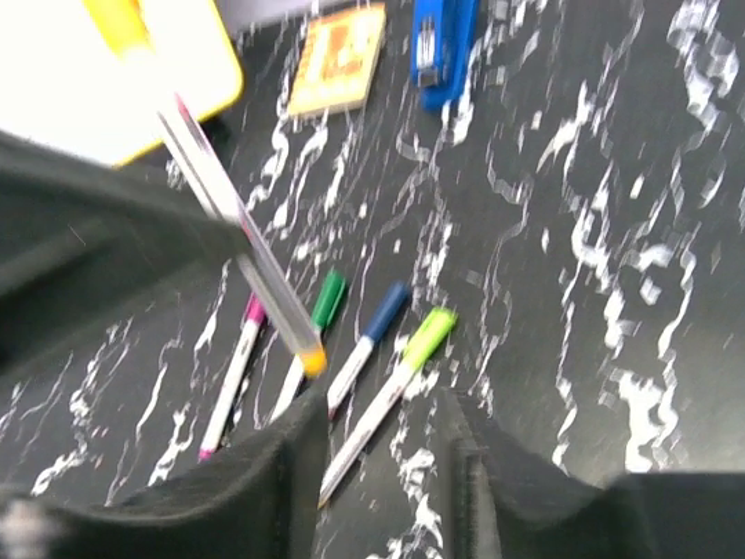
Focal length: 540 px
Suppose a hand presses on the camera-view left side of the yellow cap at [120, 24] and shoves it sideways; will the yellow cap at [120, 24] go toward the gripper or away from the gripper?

toward the gripper

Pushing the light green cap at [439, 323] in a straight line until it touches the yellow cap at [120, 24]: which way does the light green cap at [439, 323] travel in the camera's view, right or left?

left

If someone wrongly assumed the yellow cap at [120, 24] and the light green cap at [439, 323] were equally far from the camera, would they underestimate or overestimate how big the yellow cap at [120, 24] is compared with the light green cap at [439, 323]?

overestimate

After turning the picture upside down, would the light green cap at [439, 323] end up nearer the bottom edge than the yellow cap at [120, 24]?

no

